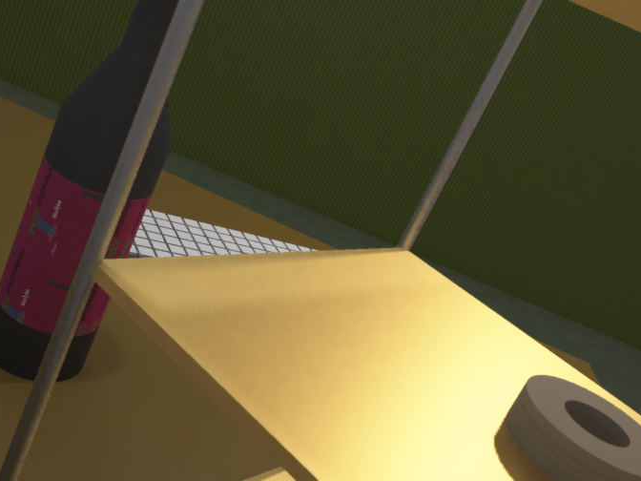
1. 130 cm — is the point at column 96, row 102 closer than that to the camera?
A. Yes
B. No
A. Yes
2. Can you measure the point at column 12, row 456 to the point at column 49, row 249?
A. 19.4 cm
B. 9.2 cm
A. 19.4 cm
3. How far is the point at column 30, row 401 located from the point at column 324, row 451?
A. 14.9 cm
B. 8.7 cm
A. 14.9 cm
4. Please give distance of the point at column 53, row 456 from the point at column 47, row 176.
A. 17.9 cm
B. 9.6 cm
A. 17.9 cm
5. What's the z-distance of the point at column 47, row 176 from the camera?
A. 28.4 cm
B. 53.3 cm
B. 53.3 cm
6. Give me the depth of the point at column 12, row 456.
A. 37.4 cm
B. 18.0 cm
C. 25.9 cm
A. 37.4 cm
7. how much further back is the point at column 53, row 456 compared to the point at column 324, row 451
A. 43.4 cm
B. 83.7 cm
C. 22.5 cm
C. 22.5 cm
